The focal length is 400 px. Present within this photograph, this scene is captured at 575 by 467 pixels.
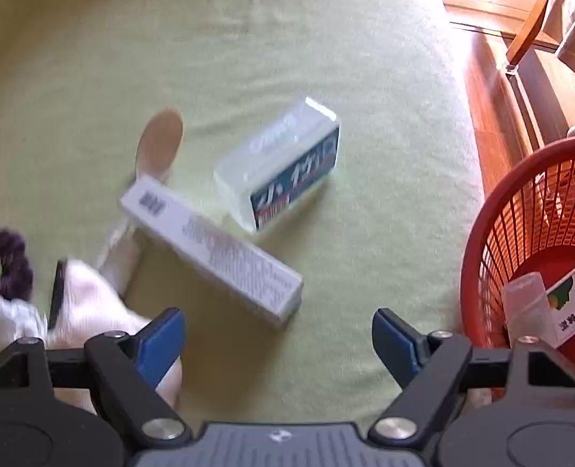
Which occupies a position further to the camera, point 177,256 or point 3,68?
point 3,68

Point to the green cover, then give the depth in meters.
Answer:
(237, 40), 0.371 meters

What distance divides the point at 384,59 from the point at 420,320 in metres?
0.26

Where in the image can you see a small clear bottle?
(528, 306)

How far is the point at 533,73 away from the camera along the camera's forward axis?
930 mm

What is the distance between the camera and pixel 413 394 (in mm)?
73

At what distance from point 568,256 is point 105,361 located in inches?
16.27

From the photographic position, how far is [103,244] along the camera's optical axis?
26.7 centimetres

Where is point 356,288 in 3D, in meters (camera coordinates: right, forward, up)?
(0.048, 0.273, -0.038)

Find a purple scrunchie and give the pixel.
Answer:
(0, 267)

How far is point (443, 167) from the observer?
31.6cm

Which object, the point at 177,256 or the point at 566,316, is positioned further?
the point at 566,316

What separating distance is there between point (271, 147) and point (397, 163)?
0.13 m

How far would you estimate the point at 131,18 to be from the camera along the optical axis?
15.00 inches

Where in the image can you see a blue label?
(299,175)

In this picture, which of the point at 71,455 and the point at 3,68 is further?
the point at 3,68

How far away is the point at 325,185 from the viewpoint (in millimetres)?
301

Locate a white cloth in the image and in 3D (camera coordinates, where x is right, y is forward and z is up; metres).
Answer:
(94, 301), at (-0.104, 0.193, -0.037)

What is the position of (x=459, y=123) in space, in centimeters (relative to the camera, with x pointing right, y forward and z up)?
(15.8, 33.2, 10.0)

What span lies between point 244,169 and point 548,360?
0.19m

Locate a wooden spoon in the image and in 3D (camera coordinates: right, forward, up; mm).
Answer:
(160, 144), at (-97, 287, 68)

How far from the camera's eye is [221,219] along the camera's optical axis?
283 mm

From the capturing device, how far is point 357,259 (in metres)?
0.28
